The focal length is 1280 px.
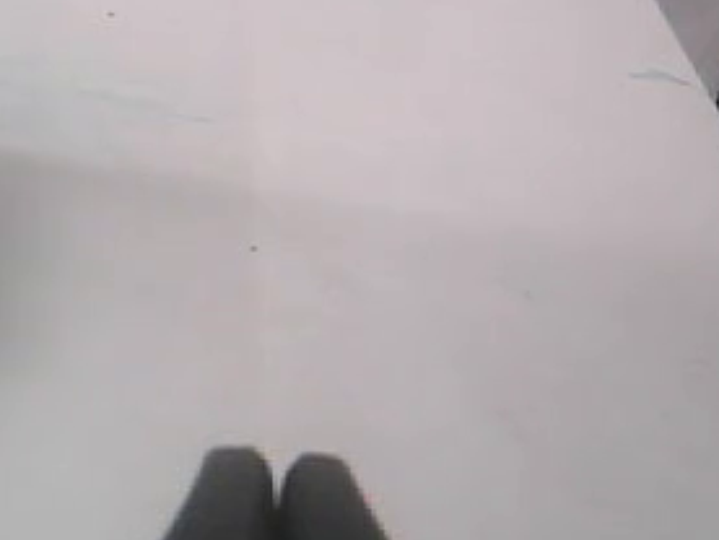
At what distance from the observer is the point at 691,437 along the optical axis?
403 millimetres

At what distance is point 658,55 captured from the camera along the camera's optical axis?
2.076 feet

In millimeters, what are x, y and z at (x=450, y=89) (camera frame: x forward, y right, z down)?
(559, 40, -79)

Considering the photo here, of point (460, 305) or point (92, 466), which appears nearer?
point (92, 466)

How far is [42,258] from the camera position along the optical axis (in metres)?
0.404

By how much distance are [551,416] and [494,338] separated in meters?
0.036

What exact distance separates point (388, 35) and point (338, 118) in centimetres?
8.9

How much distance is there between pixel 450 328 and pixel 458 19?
24.5 cm

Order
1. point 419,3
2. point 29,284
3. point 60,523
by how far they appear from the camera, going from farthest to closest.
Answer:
point 419,3 > point 29,284 > point 60,523

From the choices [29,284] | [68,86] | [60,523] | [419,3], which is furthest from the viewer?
[419,3]

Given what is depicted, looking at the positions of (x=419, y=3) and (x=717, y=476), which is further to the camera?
(x=419, y=3)

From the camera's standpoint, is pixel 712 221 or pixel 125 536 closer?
pixel 125 536

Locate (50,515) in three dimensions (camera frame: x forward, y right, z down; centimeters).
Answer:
(32.2, -7.8, 6.2)

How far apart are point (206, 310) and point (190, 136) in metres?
0.104

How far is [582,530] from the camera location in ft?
1.182

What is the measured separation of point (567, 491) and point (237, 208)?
0.153 meters

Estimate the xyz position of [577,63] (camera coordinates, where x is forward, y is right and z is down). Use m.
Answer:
(0.607, 0.102, -0.097)

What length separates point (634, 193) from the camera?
520 mm

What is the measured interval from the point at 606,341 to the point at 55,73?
23.4 cm

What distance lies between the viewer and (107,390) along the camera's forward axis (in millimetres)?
362

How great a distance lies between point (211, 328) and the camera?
1.296 ft

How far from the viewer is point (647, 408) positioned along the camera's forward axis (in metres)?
0.409

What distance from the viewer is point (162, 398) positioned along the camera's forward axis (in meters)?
0.365
